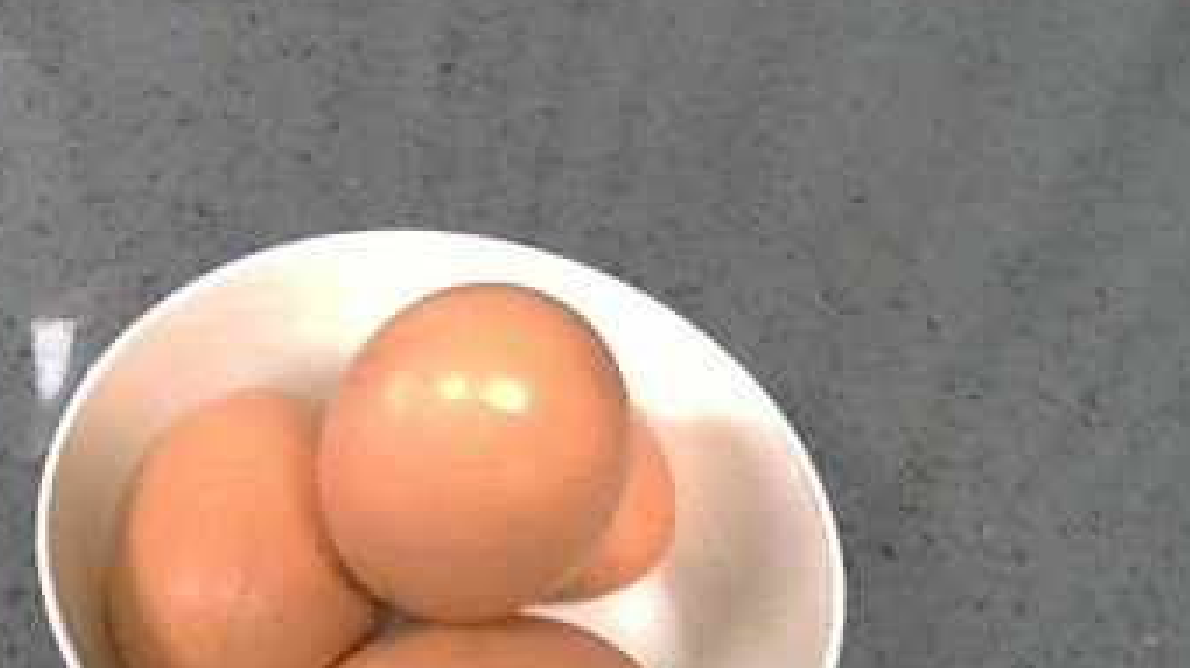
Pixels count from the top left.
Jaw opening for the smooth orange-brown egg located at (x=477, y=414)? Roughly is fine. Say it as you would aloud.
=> Four centimetres
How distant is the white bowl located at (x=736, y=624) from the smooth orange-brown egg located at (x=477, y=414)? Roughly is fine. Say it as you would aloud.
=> Eight centimetres
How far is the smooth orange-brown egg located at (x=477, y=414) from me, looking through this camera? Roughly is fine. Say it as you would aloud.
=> Eighteen centimetres
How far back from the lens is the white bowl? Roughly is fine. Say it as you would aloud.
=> Twenty-three centimetres
